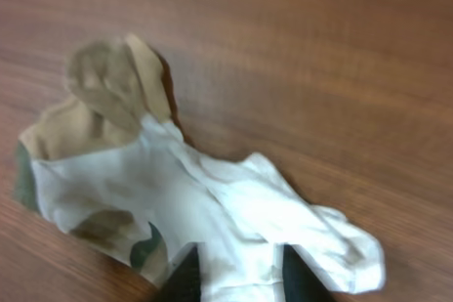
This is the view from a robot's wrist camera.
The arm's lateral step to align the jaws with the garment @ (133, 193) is 92 mm left.
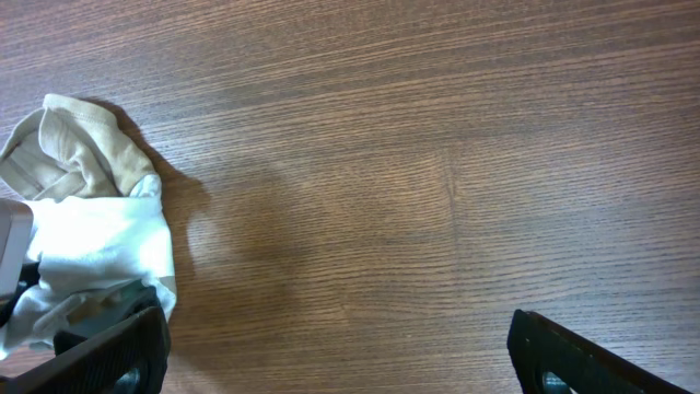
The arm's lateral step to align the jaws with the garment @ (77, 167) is 185 mm left.
